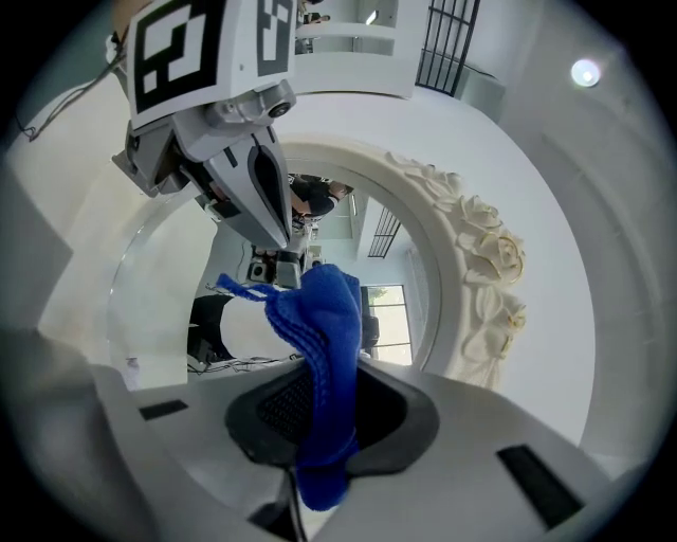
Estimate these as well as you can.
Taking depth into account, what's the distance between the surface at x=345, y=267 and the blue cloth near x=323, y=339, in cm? About 671.6 cm apart.
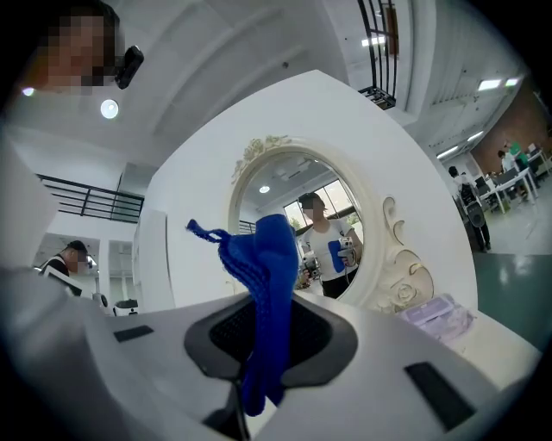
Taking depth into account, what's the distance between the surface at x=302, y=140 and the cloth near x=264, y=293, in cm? About 45.7 cm apart.
